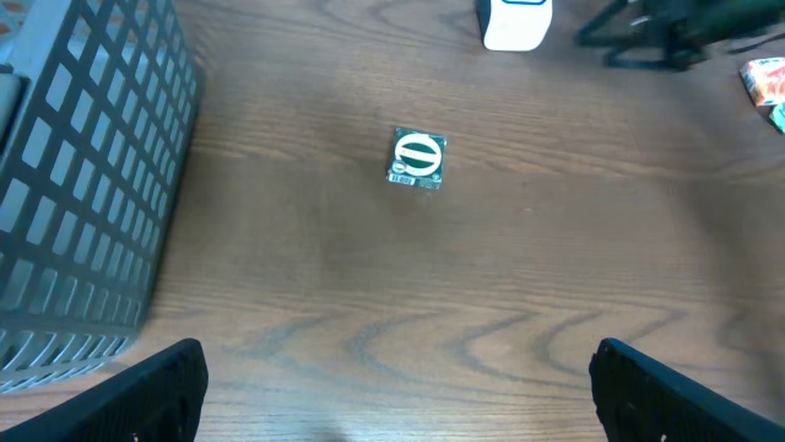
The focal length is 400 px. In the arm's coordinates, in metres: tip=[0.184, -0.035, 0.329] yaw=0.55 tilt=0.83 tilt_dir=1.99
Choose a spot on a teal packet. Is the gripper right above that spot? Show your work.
Teal packet: pixel (415, 170)
Where the gripper would land: (344, 371)
Gap right in the picture ≈ 0.070 m
Gap up in the picture ≈ 0.226 m
Picture right, in the arm's axes = (cos(yaw), sin(yaw)) = (cos(0.55), sin(0.55)) = (0.853, 0.523)
Picture up, in the arm's axes = (-sin(yaw), cos(yaw)) = (-0.523, 0.853)
Move = gap right · picture right + gap up · picture up = 0.070 · (0.853, 0.523) + 0.226 · (-0.523, 0.853) = (-0.058, 0.229) m
New position = tip + move = (0.184, -0.035) + (-0.058, 0.229) = (0.126, 0.194) m
Length of the move = √((-0.058)² + 0.229²) = 0.236 m
Lined up (within 0.02 m)? 0.236 ≥ 0.02, so no
